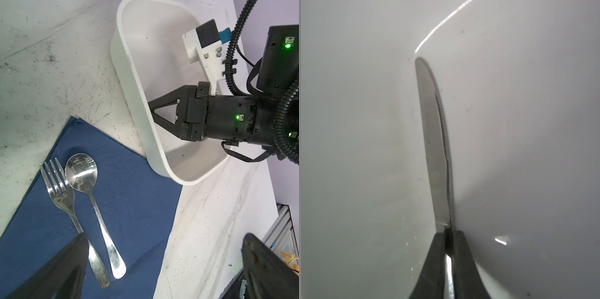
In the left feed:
- my fingertips and the napkin at (135,196): how far apart?
- 0.166 m, roughly.
- How far is the fork at (60,191) in front of your fingers, counting only the direction they point?
- About 0.095 m, forward only.
- To center the gripper on the fork at (60,191), go left or right?
- My answer: left.
